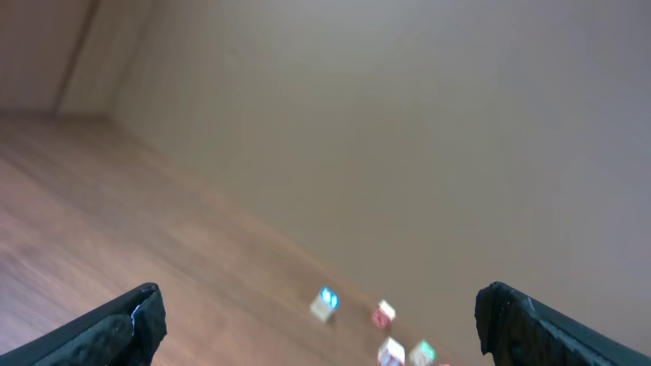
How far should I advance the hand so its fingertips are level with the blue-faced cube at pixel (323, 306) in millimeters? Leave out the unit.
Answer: 302
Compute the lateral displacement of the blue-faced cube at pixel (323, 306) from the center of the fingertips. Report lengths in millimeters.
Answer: left 5
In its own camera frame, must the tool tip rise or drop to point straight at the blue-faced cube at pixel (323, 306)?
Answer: down
